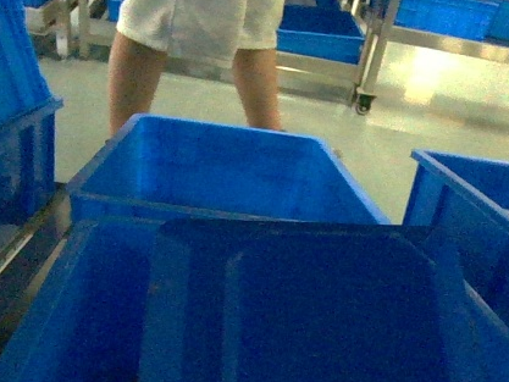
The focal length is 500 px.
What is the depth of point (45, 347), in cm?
28.0
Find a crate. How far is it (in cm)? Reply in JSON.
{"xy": [165, 167], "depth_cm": 83.7}
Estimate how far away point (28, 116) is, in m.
0.664
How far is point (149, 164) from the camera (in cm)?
83.0
